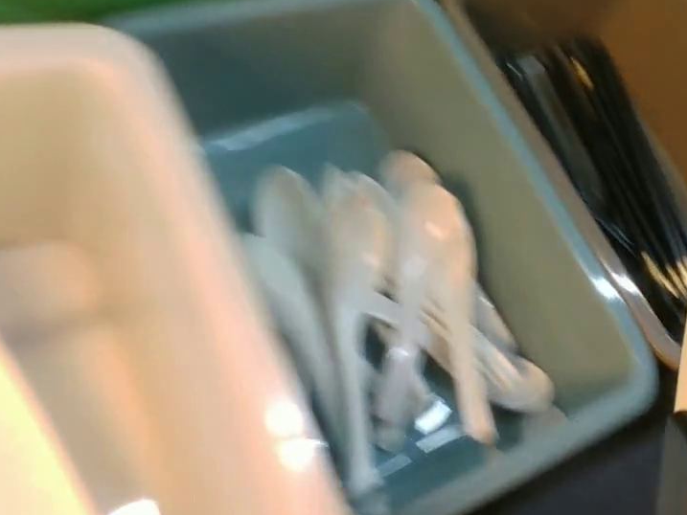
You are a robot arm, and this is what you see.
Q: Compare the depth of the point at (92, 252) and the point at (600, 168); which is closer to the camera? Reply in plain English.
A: Of the point at (92, 252) and the point at (600, 168), the one in front from the camera's view is the point at (92, 252).
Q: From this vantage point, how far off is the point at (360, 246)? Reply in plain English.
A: By my estimate, the point at (360, 246) is 52.4 cm from the camera.
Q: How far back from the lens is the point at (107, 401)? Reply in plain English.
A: The range from the camera to the point at (107, 401) is 47.2 cm.
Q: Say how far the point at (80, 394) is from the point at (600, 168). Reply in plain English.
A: As the crow flies, the point at (80, 394) to the point at (600, 168) is 41.8 cm.
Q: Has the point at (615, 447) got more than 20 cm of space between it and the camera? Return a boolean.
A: true
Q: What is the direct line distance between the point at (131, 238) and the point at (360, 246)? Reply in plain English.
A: Going straight from the point at (131, 238) to the point at (360, 246) covers 14.0 cm.
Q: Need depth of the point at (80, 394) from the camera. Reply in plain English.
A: Relative to the camera, the point at (80, 394) sits at a depth of 46.5 cm.
